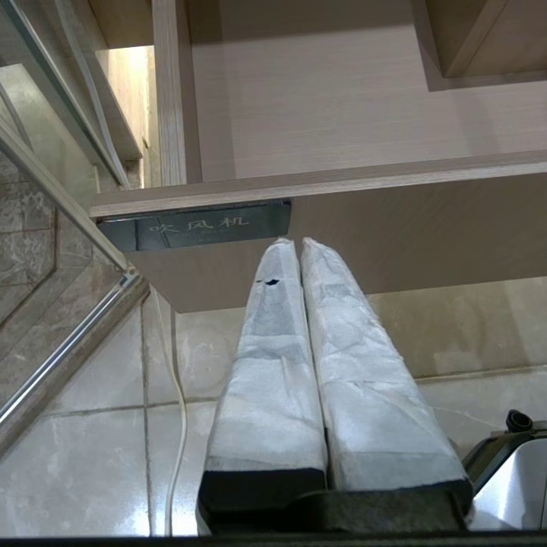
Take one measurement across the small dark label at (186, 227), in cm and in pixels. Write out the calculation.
Actual size: about 9.8 cm
Opposite edges: (106, 236), (290, 217)
Apparent size = sqrt((290 - 106)^2 + (236 - 217)^2) = 185 px
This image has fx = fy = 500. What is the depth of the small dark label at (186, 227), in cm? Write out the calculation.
Distance from the camera = focal length * actual size / apparent size = 500 * 9.8 / 185 = 26.5 cm
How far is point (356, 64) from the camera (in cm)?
48.9
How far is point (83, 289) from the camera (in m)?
0.638
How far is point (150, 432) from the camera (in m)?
0.622
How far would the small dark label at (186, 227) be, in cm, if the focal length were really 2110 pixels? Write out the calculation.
Distance from the camera = focal length * actual size / apparent size = 2110 * 9.8 / 185 = 111.8 cm
